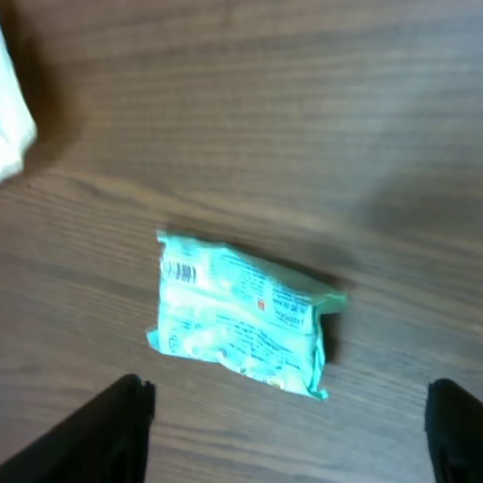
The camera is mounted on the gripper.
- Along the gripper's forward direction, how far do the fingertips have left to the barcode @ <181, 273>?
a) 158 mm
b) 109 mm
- a) 158 mm
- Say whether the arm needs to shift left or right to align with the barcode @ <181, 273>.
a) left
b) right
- a) left
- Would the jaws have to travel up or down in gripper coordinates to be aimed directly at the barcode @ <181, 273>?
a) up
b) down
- b) down
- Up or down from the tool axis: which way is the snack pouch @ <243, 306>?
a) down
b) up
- a) down
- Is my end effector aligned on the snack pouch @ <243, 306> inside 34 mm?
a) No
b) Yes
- a) No
